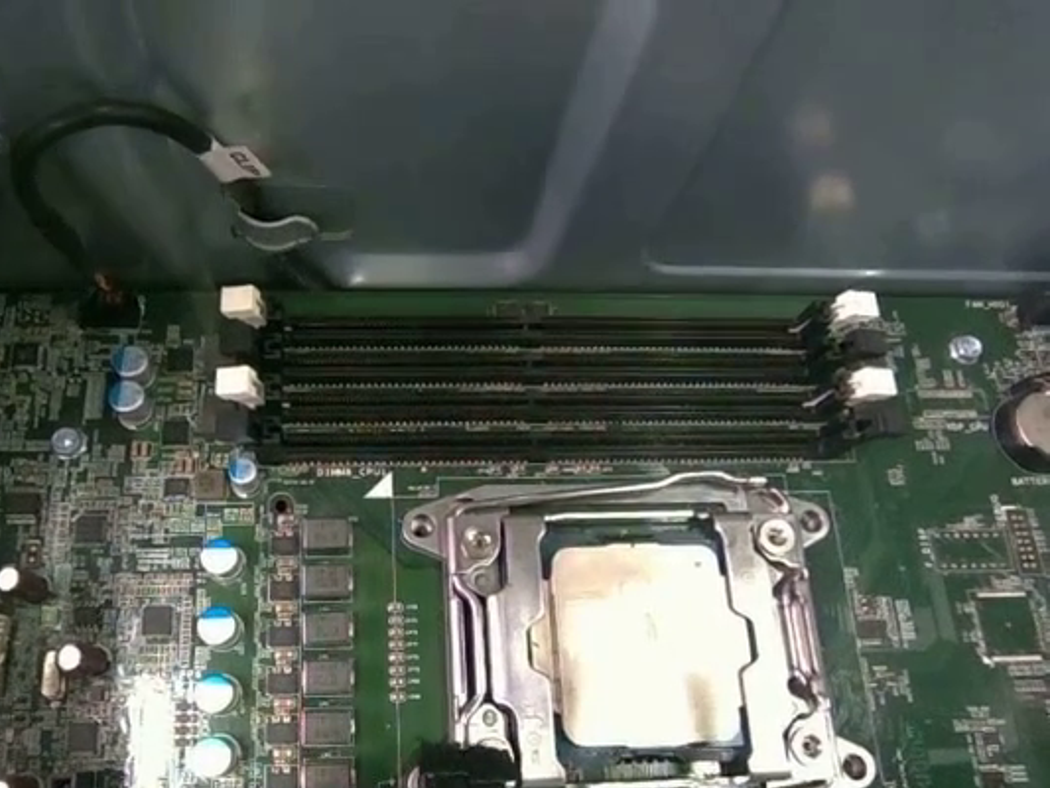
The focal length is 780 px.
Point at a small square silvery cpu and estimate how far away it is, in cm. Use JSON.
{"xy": [651, 643], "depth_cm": 17.1}
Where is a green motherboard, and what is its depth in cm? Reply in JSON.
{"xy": [87, 572], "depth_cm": 17.6}
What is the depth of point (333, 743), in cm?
16.2
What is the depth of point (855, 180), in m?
0.169
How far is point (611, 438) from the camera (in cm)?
19.1
